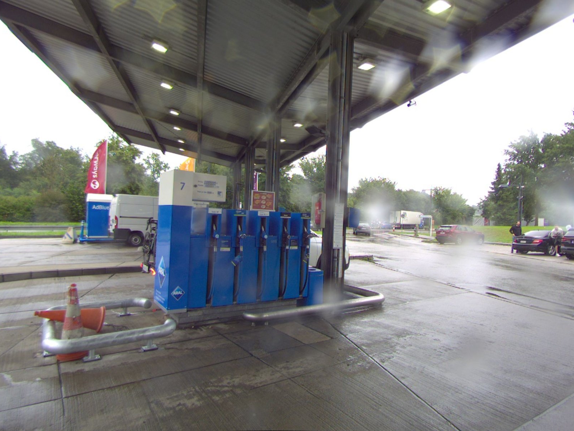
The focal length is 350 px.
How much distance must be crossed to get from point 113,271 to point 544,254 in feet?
65.7

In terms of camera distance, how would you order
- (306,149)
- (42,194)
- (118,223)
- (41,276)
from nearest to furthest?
1. (41,276)
2. (118,223)
3. (306,149)
4. (42,194)

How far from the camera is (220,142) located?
19.9 meters

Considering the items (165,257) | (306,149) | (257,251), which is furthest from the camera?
(306,149)

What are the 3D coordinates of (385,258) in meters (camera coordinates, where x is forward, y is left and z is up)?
(13.65, -3.75, -1.58)

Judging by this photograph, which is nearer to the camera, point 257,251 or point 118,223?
point 257,251

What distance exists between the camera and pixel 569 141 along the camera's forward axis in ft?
144

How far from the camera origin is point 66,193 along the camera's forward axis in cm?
3808

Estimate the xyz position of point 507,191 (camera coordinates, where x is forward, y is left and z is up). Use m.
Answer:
(50.19, -30.59, 3.17)

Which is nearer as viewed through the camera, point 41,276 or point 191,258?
point 191,258

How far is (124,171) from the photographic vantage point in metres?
41.0

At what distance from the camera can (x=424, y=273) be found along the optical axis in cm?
1000

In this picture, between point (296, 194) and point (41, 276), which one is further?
point (296, 194)

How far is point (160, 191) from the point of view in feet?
15.9

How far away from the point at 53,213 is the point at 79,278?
3577 centimetres

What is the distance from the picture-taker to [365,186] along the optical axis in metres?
75.4

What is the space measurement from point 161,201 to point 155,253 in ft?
2.21

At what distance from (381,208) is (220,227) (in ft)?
249

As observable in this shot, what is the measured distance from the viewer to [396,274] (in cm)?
933

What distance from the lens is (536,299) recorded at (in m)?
6.96

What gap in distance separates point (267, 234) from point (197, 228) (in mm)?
1054

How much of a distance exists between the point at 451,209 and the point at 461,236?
179 feet

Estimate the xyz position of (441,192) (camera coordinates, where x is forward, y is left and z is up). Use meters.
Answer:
(78.92, -33.85, 4.87)
